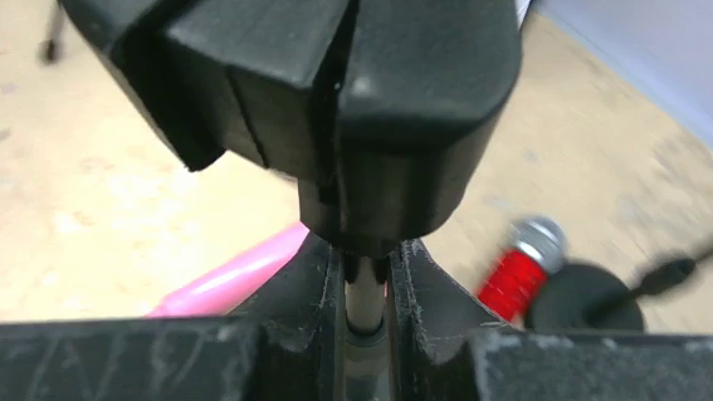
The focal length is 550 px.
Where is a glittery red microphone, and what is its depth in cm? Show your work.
Location: (535, 255)
Opposite edges: (503, 256), (547, 279)
Size in the image = √((547 − 503)² + (279 − 256)²) = 50 px
Physical size ≈ 4.2 cm
Distance = focal length × physical size / size in the image = 550 × 4.2 / 50 = 46.2 cm
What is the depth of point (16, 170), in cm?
47.4
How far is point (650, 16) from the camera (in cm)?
61.0
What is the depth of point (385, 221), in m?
0.059
